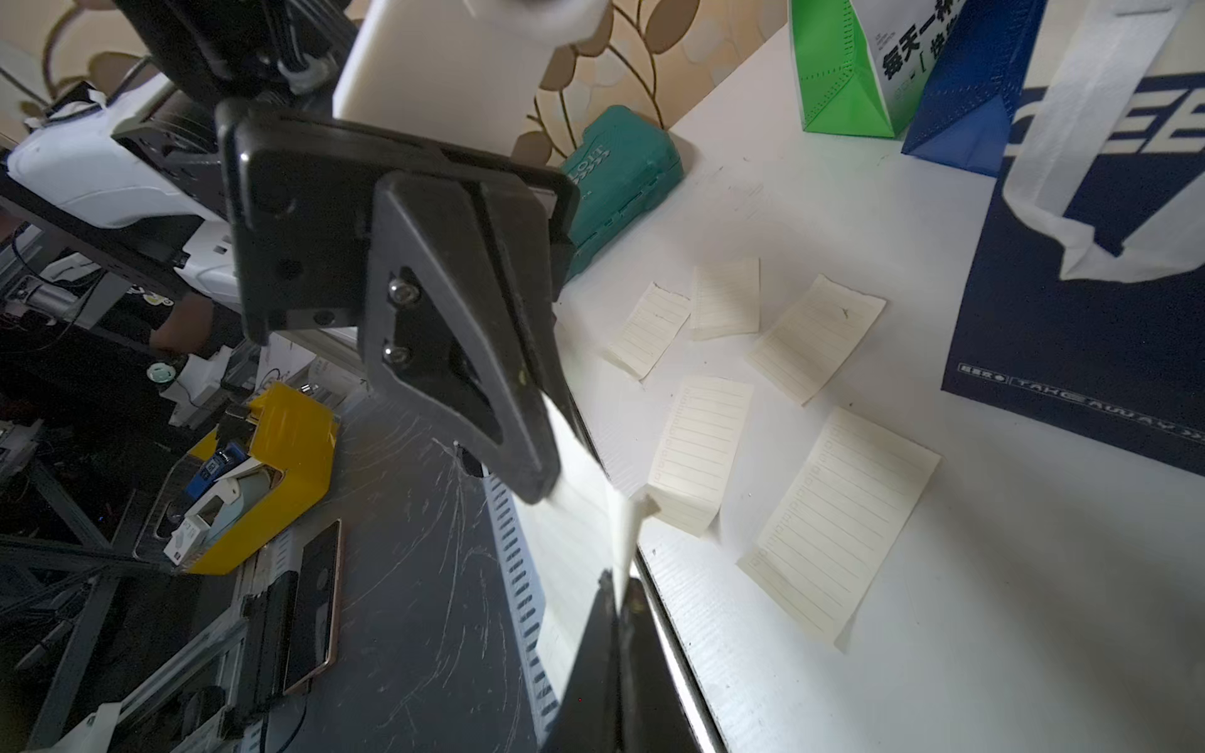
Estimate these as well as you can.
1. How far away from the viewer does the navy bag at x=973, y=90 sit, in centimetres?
Maybe 32.3 centimetres.
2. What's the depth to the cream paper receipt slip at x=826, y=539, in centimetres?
29.3 centimetres, roughly.
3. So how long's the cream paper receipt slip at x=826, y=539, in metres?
It measures roughly 0.138 metres.
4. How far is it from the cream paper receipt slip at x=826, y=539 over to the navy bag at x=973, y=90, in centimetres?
About 33.7 centimetres, straight-line.
